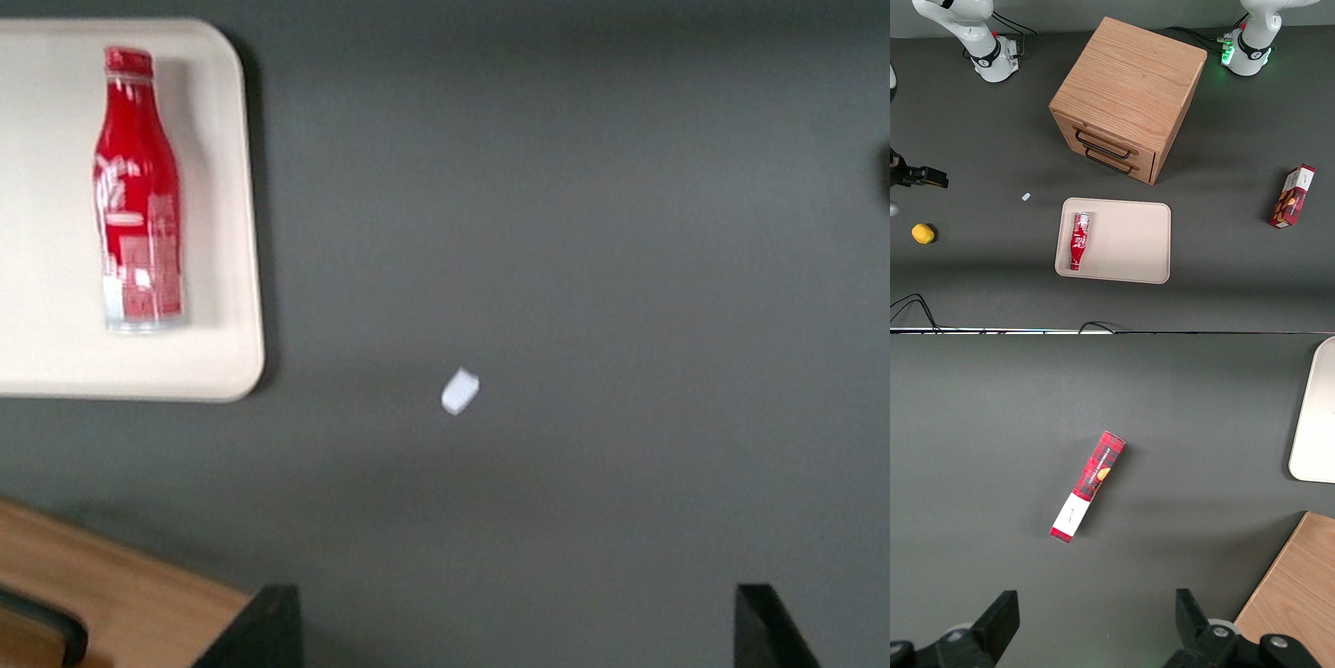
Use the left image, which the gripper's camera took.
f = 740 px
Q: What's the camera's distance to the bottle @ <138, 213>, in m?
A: 0.505 m
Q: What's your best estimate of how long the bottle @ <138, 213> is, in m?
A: 0.189 m
